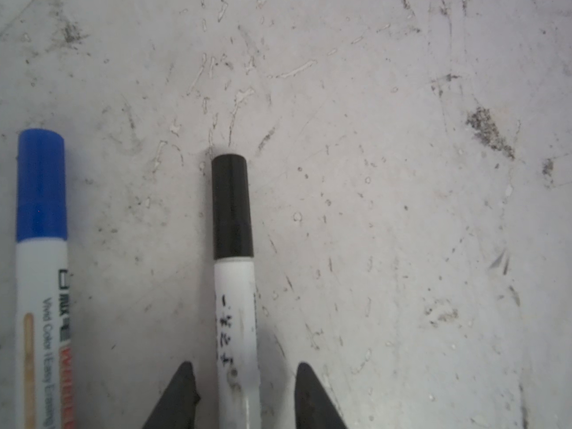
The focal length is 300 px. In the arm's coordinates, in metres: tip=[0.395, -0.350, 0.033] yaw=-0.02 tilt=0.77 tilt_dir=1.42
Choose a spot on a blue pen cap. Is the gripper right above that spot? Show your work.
Blue pen cap: pixel (42, 207)
Going straight down, the gripper lands at: (248, 379)
Gap right in the picture ≈ -0.066 m
Gap up in the picture ≈ 0.050 m
Picture right, in the arm's axes = (cos(yaw), sin(yaw)) = (cos(-0.02), sin(-0.02)) = (1.000, -0.020)
Picture up, in the arm's axes = (-sin(yaw), cos(yaw)) = (0.020, 1.000)
Move = gap right × picture right + gap up × picture up = -0.066 × (1.000, -0.020) + 0.050 × (0.020, 1.000) = (-0.065, 0.051) m
Target = tip + move = (0.395, -0.350) + (-0.065, 0.051) = (0.330, -0.299) m
Length of the move = √((-0.065)² + 0.051²) = 0.083 m
Lined up (within 0.02 m)? 0.083 ≥ 0.02, so no
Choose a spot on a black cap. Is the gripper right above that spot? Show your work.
Black cap: pixel (230, 187)
Going straight down, the gripper lands at: (248, 379)
Gap right in the picture ≈ -0.007 m
Gap up in the picture ≈ 0.059 m
Picture right, in the arm's axes = (cos(yaw), sin(yaw)) = (cos(-0.02), sin(-0.02)) = (1.000, -0.020)
Picture up, in the arm's axes = (-sin(yaw), cos(yaw)) = (0.020, 1.000)
Move = gap right × picture right + gap up × picture up = -0.007 × (1.000, -0.020) + 0.059 × (0.020, 1.000) = (-0.006, 0.059) m
Target = tip + move = (0.395, -0.350) + (-0.006, 0.059) = (0.389, -0.291) m
Length of the move = √((-0.006)² + 0.059²) = 0.059 m
Lined up (within 0.02 m)? 0.059 ≥ 0.02, so no
